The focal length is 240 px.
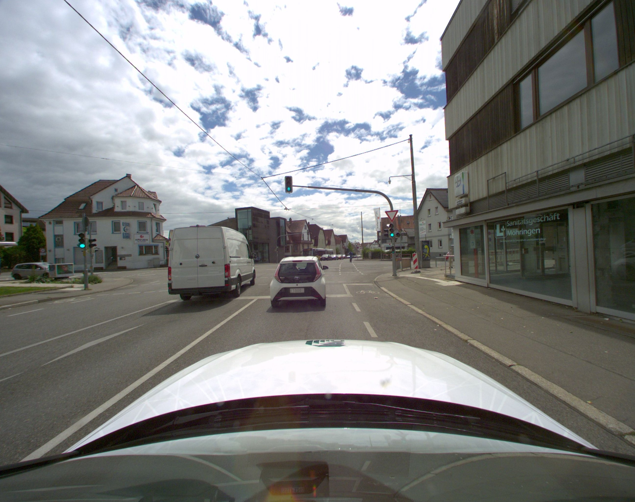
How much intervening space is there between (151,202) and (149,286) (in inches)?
1072

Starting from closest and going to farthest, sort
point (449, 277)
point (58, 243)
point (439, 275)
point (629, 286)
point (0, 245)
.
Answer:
point (629, 286), point (449, 277), point (439, 275), point (0, 245), point (58, 243)

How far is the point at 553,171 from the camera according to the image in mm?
5552

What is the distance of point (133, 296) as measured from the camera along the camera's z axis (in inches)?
416

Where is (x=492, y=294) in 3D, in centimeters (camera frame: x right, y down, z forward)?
(516, 136, 722)

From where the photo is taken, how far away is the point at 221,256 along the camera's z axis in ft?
24.9

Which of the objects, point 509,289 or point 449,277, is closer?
point 509,289

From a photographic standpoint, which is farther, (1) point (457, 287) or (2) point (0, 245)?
(2) point (0, 245)

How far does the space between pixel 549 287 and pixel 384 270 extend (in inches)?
551

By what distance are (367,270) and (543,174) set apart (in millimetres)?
15598

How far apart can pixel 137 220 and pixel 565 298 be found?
141 feet

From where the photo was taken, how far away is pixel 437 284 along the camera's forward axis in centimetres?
969

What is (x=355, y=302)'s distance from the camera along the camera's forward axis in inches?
290

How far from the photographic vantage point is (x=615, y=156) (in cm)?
445

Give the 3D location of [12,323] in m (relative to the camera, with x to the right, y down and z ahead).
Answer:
(-8.51, 2.00, 6.54)

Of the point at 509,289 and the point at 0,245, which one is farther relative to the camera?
the point at 0,245

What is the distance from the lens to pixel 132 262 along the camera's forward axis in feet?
109

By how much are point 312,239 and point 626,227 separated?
67719 millimetres

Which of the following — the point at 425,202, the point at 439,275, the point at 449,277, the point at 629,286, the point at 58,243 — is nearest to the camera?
the point at 629,286

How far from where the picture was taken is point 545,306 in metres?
5.69

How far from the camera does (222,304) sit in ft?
24.7

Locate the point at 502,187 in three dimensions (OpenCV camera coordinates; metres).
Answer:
(5.47, -1.86, 7.18)

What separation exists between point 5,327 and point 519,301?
13398 millimetres
